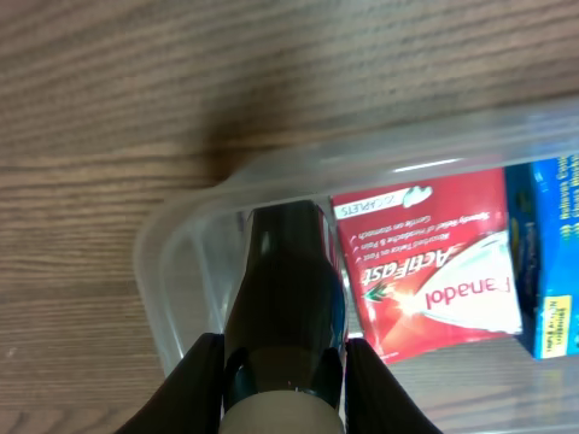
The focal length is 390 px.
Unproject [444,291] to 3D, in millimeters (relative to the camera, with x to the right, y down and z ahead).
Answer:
(68, 33, 174)

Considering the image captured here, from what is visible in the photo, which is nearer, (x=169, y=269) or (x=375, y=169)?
(x=375, y=169)

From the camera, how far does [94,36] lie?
0.174m

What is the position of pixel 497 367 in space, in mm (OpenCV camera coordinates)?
(123, 89, 232)

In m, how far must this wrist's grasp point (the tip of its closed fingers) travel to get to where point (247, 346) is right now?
0.013

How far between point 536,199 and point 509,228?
0.062ft

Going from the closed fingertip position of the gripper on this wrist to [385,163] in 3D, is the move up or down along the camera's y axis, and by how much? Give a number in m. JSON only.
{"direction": "up", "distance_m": 0.059}

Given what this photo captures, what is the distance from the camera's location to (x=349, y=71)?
178 mm

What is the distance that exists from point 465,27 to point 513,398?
0.703ft

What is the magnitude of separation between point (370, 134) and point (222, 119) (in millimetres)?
71

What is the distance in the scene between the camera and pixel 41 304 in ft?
0.732

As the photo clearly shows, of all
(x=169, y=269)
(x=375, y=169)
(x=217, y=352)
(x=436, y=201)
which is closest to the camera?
(x=217, y=352)

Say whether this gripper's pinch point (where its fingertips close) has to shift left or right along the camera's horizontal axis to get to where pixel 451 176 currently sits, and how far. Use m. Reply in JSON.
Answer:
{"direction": "right", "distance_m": 0.068}

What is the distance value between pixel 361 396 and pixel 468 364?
0.637 feet

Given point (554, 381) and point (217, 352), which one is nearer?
point (217, 352)

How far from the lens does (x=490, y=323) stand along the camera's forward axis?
0.179m

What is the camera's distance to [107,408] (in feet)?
0.818

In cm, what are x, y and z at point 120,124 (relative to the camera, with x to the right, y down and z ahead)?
(-8.2, -4.5, 18.7)

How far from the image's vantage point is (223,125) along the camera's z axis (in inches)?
7.35

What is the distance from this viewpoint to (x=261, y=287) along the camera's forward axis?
99 millimetres

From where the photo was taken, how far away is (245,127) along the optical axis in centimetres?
18.7

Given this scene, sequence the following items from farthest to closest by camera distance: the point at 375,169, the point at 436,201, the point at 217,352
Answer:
the point at 375,169
the point at 436,201
the point at 217,352

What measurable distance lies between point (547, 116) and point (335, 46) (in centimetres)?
10.2

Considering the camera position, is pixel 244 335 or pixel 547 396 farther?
pixel 547 396

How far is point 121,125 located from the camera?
0.616 feet

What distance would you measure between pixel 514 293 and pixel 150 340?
0.195 metres

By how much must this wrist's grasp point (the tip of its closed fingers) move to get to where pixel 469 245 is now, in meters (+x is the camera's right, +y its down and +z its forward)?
(0.079, -0.022, 0.071)
